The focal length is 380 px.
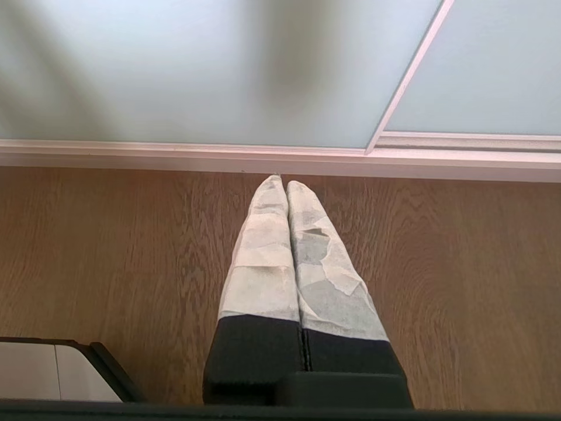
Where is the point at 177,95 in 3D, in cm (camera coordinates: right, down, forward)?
(-16.3, -18.1, 57.8)

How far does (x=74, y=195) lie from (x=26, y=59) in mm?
311

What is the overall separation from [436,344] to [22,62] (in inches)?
31.99

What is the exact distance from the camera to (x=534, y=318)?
733mm

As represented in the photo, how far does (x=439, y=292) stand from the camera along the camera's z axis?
28.73 inches

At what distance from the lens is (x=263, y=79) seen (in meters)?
0.551

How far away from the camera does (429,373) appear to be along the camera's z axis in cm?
67.8

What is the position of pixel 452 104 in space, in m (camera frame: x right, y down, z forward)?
(0.264, -0.165, 0.605)

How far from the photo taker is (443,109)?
61.7 cm

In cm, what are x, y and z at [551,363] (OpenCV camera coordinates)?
(48.2, 27.5, 70.8)

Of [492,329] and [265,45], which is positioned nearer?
[265,45]

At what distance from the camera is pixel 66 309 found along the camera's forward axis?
26.00 inches

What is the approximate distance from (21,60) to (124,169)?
0.303m

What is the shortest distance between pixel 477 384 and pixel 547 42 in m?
0.545

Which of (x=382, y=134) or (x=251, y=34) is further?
(x=382, y=134)

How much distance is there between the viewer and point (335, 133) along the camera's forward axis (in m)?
0.678

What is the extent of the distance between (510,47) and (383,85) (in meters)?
0.157

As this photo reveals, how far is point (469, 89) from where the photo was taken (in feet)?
1.885

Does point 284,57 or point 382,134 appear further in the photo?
point 382,134

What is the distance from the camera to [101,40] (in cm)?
47.2

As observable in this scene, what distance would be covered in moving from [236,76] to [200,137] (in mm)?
180
